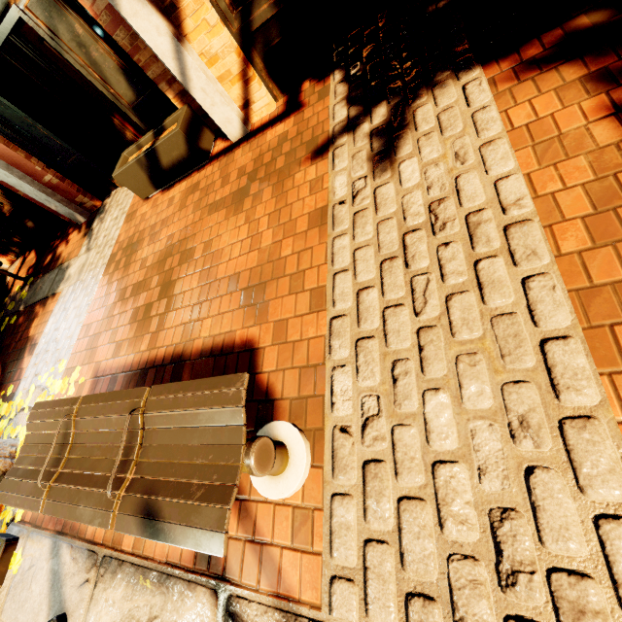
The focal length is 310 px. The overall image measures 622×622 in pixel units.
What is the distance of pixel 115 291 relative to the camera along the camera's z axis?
4145 mm

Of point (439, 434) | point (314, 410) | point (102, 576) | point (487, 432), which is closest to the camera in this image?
point (487, 432)

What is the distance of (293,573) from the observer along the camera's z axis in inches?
62.9

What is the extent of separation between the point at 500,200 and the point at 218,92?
132 inches

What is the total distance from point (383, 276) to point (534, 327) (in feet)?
2.80

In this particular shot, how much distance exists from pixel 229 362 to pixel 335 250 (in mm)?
1200

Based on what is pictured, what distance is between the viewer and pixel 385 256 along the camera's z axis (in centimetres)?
207

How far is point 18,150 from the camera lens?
5113 millimetres

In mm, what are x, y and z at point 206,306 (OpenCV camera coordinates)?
(-982, -41, 2924)

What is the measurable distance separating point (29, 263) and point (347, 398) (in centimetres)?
878

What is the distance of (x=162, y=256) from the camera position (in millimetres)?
3824

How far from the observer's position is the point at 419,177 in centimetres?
220

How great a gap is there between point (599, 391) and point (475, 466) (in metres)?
0.58

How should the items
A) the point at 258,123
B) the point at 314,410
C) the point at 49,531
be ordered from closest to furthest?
the point at 314,410 < the point at 49,531 < the point at 258,123

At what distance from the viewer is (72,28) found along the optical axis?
371 cm

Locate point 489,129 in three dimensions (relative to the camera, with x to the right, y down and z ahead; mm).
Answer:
(1176, -1195, 2051)

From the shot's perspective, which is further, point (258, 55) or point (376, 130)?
point (258, 55)

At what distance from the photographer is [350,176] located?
8.46ft

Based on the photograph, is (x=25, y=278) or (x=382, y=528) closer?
(x=382, y=528)

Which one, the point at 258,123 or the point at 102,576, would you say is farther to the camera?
the point at 258,123

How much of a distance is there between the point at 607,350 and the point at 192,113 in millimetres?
4754

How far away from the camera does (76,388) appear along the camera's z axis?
360 cm

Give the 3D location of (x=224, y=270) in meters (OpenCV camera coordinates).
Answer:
(-0.83, -0.39, 3.00)
